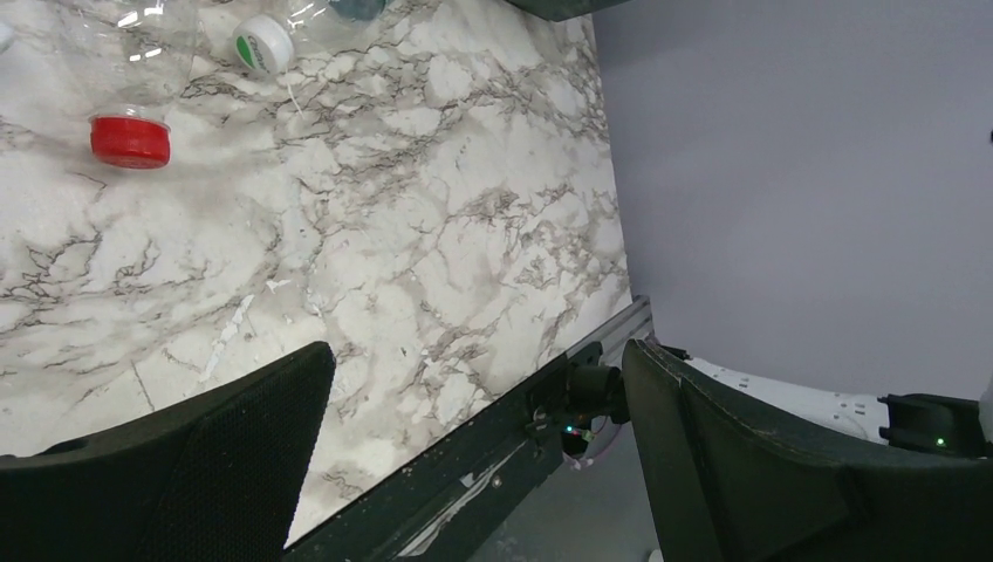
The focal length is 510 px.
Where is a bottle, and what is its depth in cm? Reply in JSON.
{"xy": [125, 38], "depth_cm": 28.1}
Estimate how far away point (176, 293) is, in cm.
29.7
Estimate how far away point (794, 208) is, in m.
0.735
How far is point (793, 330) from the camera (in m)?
0.779
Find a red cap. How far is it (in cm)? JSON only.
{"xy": [129, 139], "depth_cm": 24.4}
